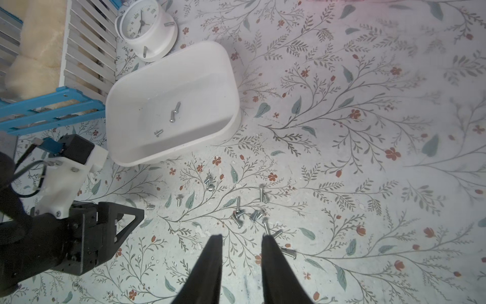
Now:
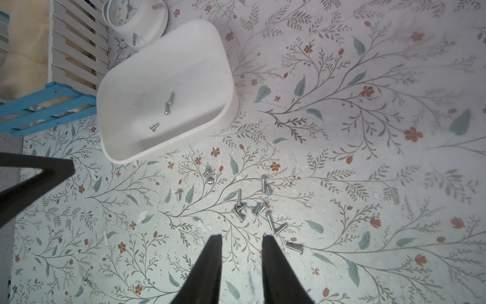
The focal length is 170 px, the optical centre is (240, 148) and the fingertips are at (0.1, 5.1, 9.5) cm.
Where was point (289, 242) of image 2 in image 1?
[283, 248]
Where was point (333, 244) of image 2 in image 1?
[324, 250]
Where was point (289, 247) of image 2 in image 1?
[283, 252]
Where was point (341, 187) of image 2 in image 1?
[331, 198]
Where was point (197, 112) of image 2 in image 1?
[201, 122]
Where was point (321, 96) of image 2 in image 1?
[315, 116]
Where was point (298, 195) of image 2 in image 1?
[292, 204]
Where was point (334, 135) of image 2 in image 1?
[325, 150]
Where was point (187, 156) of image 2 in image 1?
[189, 164]
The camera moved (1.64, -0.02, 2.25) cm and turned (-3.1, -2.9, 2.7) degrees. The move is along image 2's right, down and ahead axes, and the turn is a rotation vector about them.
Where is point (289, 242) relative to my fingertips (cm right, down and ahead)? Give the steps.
Same point in image 1: (283, 248)
Lens distortion: small
Corrected for the turn = (283, 248) rotated by (3.1, 2.9, -2.7) degrees = (295, 235)
Parallax in y = 235 - 242 = -7 px, too small to triangulate
Estimated depth ≈ 24.9 cm
Right of the camera ≈ 7.1 cm
Down from the camera ≈ 12.8 cm
From the fingertips = (right, down, depth) - fingertips = (7.1, 12.8, 24.9) - (0.1, 5.1, 9.5) = (7.0, 7.7, 15.4) cm
Between the fingers? no
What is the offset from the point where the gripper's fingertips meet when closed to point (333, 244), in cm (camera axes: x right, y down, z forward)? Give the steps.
Same point in image 1: (324, 250)
Lens distortion: small
Corrected for the turn = (324, 250) rotated by (3.1, 2.9, -2.7) degrees = (337, 236)
Parallax in y = 236 - 244 = -8 px, too small to triangulate
Estimated depth ≈ 23.2 cm
Right of the camera ≈ 12.7 cm
Down from the camera ≈ 12.2 cm
From the fingertips = (right, down, depth) - fingertips = (12.7, 12.2, 23.2) - (0.1, 5.1, 9.5) = (12.6, 7.1, 13.7) cm
Between the fingers? no
